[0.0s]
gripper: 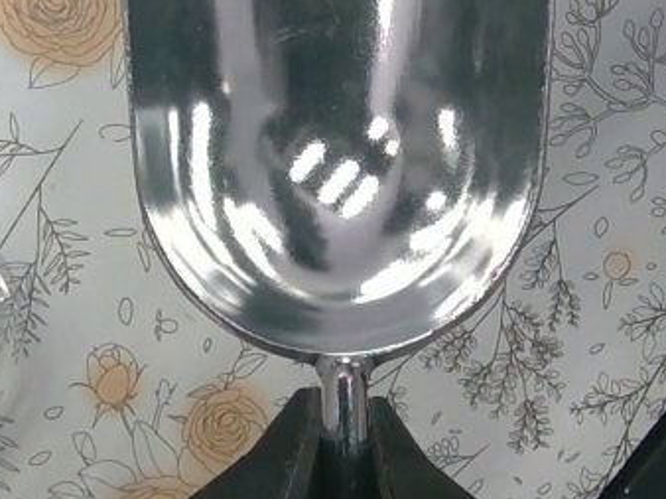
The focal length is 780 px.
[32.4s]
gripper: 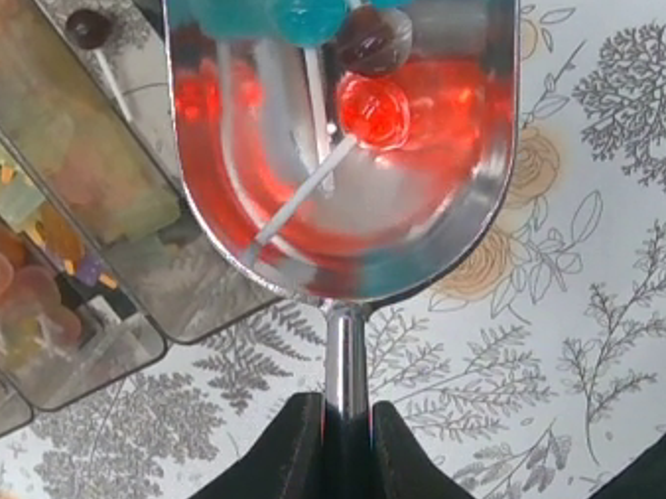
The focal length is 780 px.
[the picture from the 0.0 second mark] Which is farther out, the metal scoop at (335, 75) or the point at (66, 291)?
point at (66, 291)

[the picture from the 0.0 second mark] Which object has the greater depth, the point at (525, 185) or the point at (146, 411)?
point at (146, 411)

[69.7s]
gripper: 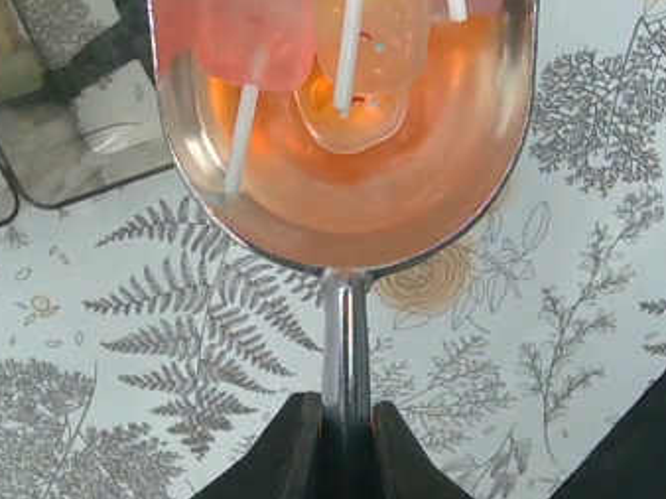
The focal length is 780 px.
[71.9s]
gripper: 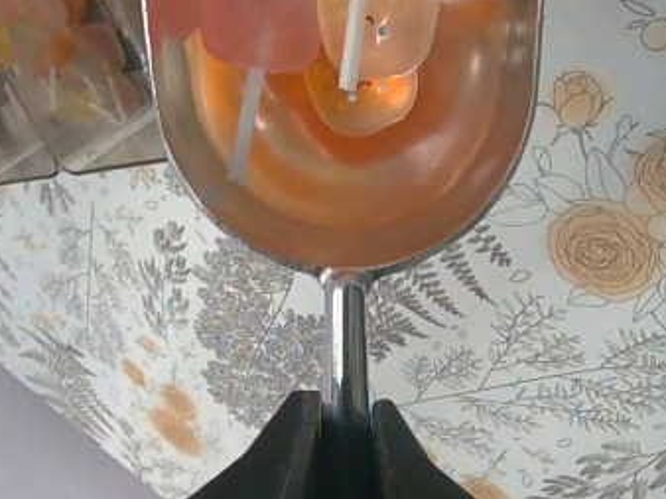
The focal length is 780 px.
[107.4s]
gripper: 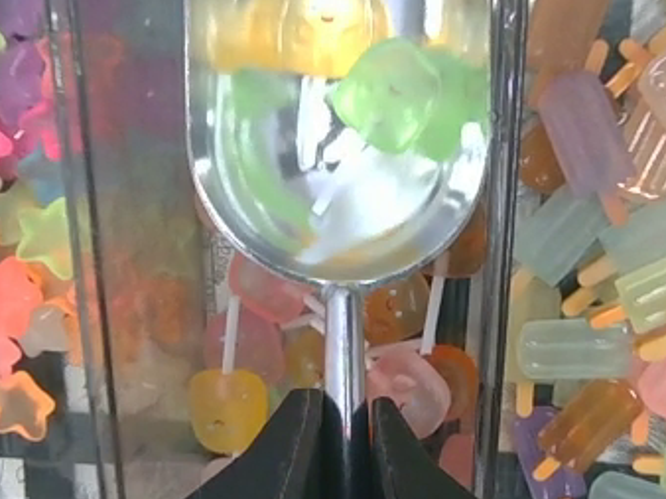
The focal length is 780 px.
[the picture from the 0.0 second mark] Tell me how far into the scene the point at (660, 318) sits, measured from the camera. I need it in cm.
25

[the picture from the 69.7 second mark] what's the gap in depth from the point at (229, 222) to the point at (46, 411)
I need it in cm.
22

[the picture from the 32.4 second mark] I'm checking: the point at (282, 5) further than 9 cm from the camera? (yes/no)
Yes

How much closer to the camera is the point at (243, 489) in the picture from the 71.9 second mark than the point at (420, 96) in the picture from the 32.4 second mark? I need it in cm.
4

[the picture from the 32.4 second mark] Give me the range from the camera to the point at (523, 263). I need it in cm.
29

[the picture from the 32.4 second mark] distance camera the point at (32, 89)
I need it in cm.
27

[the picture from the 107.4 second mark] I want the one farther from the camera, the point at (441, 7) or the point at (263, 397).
point at (263, 397)

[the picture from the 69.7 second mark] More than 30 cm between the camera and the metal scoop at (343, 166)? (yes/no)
No

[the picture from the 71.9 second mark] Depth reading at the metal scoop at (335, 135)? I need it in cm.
12

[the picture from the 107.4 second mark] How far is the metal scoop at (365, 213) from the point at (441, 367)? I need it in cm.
6

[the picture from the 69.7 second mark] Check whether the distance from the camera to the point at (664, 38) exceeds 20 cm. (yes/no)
Yes

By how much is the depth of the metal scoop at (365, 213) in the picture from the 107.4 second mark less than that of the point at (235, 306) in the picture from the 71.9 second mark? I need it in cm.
28

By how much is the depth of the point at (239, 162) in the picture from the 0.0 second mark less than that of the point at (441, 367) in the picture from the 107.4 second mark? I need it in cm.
6

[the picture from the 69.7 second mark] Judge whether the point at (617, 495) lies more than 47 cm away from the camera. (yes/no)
No

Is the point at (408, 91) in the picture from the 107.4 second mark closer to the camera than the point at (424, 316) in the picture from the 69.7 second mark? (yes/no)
Yes

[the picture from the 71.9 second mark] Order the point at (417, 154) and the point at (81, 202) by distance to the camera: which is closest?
point at (417, 154)

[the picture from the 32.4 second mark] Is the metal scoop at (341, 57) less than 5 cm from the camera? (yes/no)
No

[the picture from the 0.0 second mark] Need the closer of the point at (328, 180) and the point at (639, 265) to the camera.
point at (328, 180)

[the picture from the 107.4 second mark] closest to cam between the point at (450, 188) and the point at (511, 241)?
point at (450, 188)

